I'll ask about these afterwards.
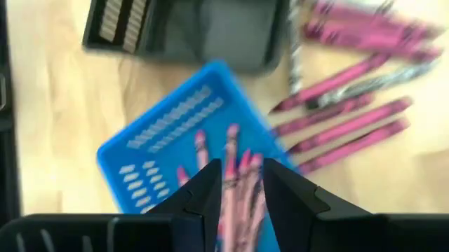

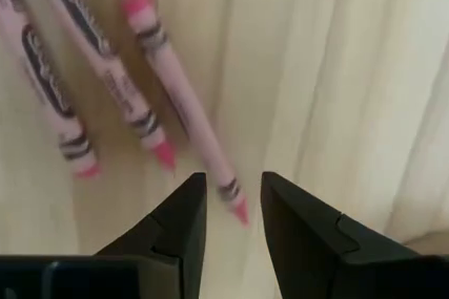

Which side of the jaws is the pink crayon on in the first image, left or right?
right
